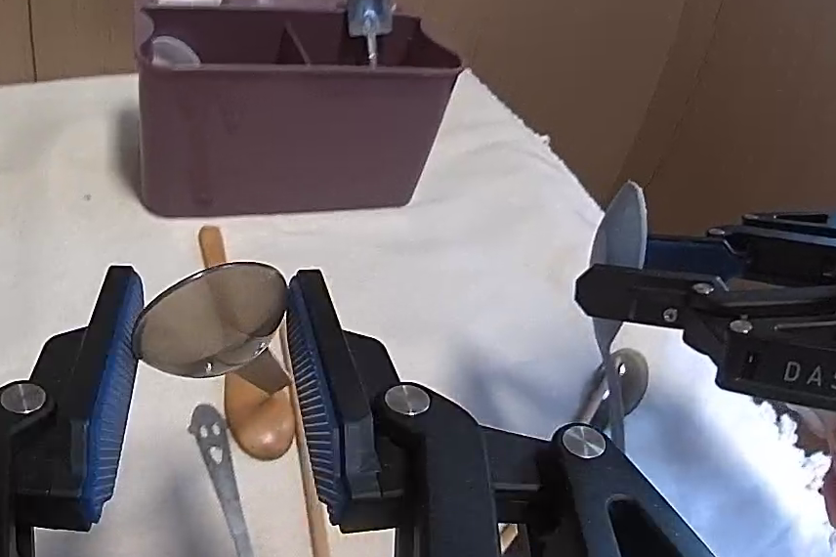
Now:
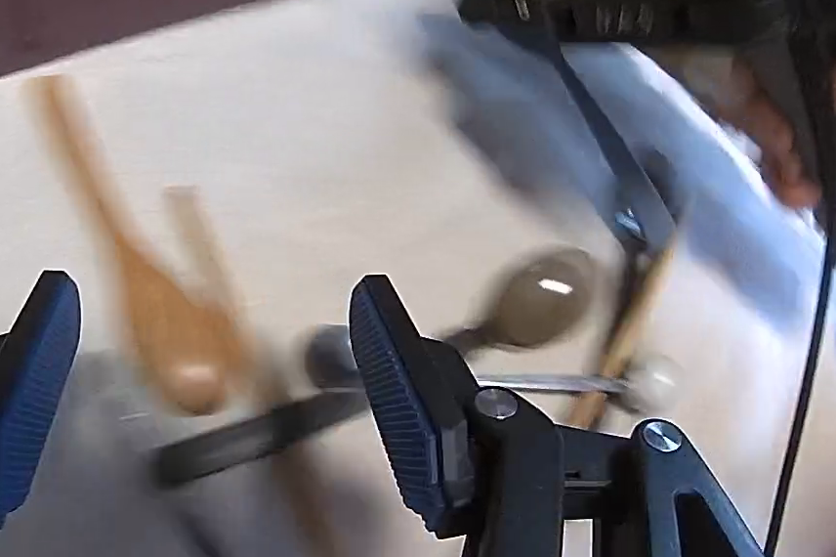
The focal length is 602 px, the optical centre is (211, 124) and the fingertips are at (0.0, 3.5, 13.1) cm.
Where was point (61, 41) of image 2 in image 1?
[226, 205]
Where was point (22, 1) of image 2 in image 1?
[203, 169]
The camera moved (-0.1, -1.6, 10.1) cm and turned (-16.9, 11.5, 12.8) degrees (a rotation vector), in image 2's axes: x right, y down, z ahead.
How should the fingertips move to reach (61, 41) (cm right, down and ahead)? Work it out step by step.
In image 1: (226, 205)
Lens distortion: too large to triangulate
Estimated depth ≈ 24.6 cm
Right of the camera ≈ -6.3 cm
Down from the camera ≈ -3.5 cm
Offset = (right, down, depth) - fingertips = (-6.3, -3.5, 24.6) - (0.0, 3.5, 13.1) = (-6.3, -7.0, 11.5) cm
Would the fingertips close on that exact spot? no
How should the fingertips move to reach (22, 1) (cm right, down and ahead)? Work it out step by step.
In image 1: (203, 169)
Lens distortion: too large to triangulate
Estimated depth ≈ 22.2 cm
Right of the camera ≈ -7.3 cm
Down from the camera ≈ -4.8 cm
Offset = (right, down, depth) - fingertips = (-7.3, -4.8, 22.2) - (0.0, 3.5, 13.1) = (-7.3, -8.3, 9.1) cm
Would the fingertips close on that exact spot? no
